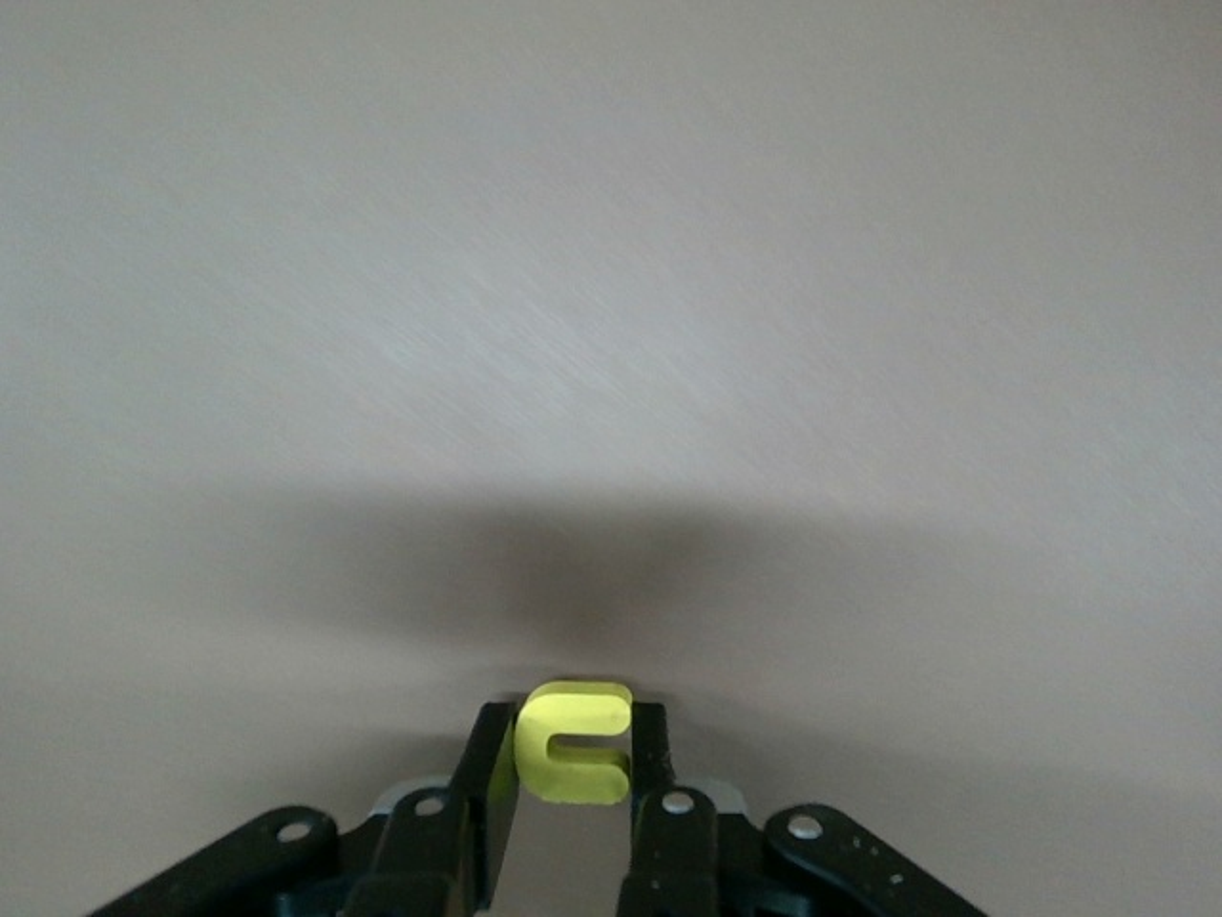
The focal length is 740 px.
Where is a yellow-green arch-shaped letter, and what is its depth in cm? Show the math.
Position in the image: (558, 772)
Edge pixels: (573, 682), (573, 803)
Size in the image = 803 - 682 = 121 px
True size ~ 2.4 cm
Distance = focal length * true size / size in the image = 740 * 2.4 / 121 = 14.7 cm
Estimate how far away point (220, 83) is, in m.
0.16
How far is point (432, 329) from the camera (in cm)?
16.7
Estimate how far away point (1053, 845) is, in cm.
17.4
